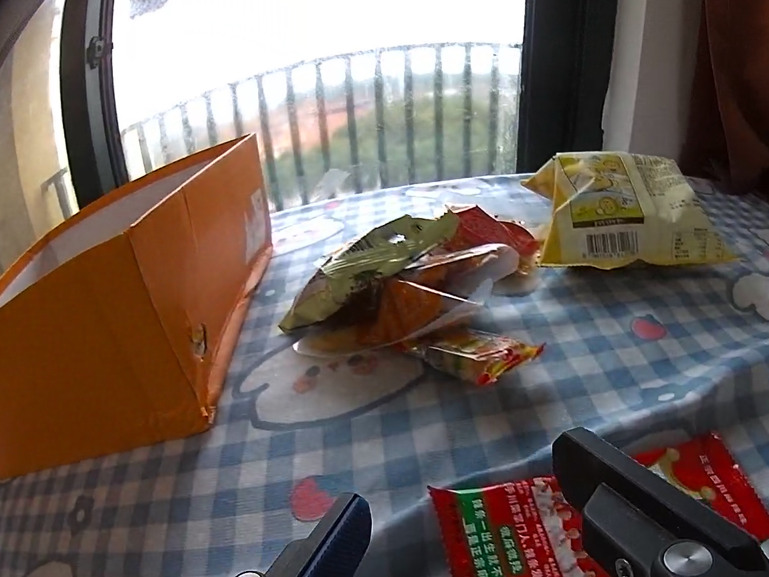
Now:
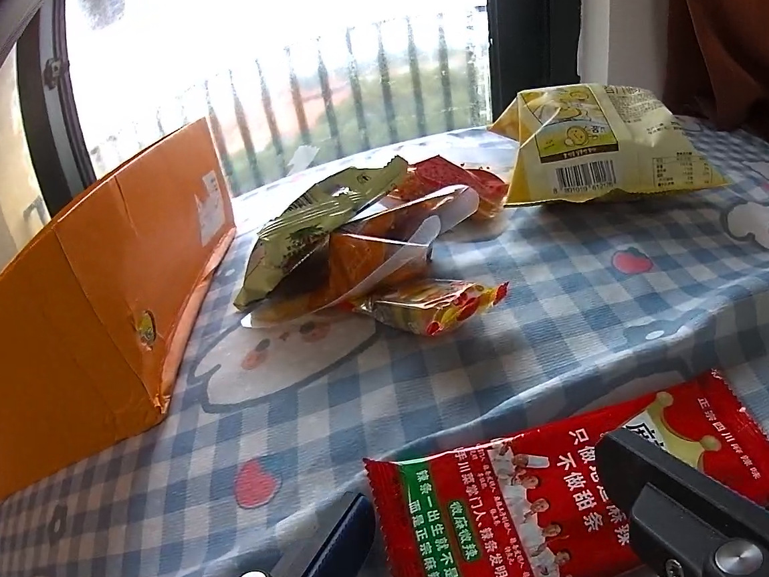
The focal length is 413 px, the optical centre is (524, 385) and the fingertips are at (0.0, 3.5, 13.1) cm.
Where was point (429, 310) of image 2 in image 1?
[481, 363]
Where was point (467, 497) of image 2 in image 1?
[514, 523]
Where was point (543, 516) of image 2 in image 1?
[575, 542]
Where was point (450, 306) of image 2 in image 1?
[499, 360]
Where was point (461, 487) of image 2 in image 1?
[509, 515]
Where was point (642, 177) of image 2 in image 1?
[661, 249]
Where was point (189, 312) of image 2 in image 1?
[232, 327]
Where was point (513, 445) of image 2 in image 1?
[551, 484]
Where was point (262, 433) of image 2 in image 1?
[317, 454]
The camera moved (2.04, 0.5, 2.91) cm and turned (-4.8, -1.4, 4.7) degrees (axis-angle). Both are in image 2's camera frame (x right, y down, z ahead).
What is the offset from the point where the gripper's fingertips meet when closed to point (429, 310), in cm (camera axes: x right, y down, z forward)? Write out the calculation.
Match in image 1: (481, 363)
Lens distortion: small
Without the rotation = (481, 363) rotated by (4.8, 1.4, -4.7) degrees = (488, 331)
Disparity in x = 488 − 429 = 59 px
Pixels from centre = 488 − 524 = -36 px
Depth = (focal length × move right − pixels from centre × move ahead) ÷ disparity = (413 × 2.04 − (-36) × 2.91) ÷ 59 = (842.52 − (-104.76)) ÷ 59 = 947.28 ÷ 59 = 16.1 cm
Right of the camera = (x − centre x) × depth ÷ focal length = (429 − 524) × 16.1 ÷ 413 = -3.7 cm
Down from the camera = (y − centre y) × depth ÷ focal length = (310 − 385) × 16.1 ÷ 413 = -2.9 cm
Offset = (right, down, depth) − fingertips = (-3.7, -2.9, 16.1) − (0.0, 3.5, 13.1) = (-3.7, -6.4, 3.0) cm
If I closed now, would that point be between the fingertips? no
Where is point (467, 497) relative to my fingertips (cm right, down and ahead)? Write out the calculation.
Match in image 1: (514, 523)
Lens distortion: small
Without the rotation = (514, 523) rotated by (4.8, 1.4, -4.7) degrees = (534, 485)
Disparity in x = 534 − 467 = 67 px
Pixels from centre = 534 − 524 = 10 px
Depth = (focal length × move right − pixels from centre × move ahead) ÷ disparity = (413 × 2.04 − 10 × 2.91) ÷ 67 = (842.52 − 29.1) ÷ 67 = 813.42 ÷ 67 = 12.1 cm
Right of the camera = (x − centre x) × depth ÷ focal length = (467 − 524) × 12.1 ÷ 413 = -1.7 cm
Down from the camera = (y − centre y) × depth ÷ focal length = (497 − 385) × 12.1 ÷ 413 = 3.3 cm
Offset = (right, down, depth) − fingertips = (-1.7, 3.3, 12.1) − (0.0, 3.5, 13.1) = (-1.7, -0.2, -1.0) cm
If I closed now, would that point be between the fingertips? yes
